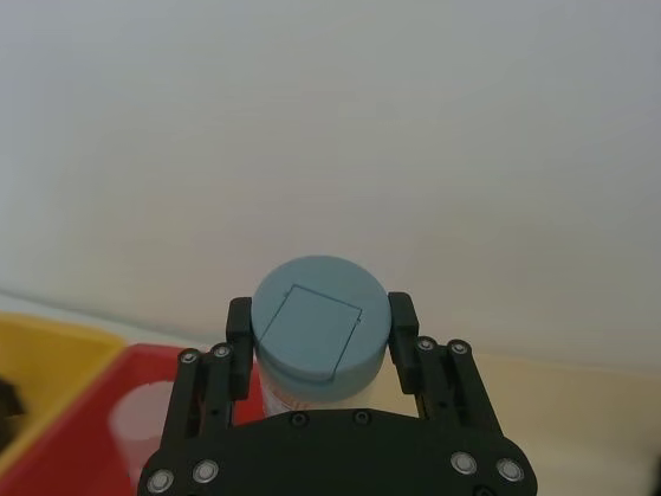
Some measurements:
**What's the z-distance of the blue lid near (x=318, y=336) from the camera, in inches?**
It's roughly 6.0 inches from the lens.

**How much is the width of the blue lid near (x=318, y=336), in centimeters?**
Probably around 4.5 centimeters.

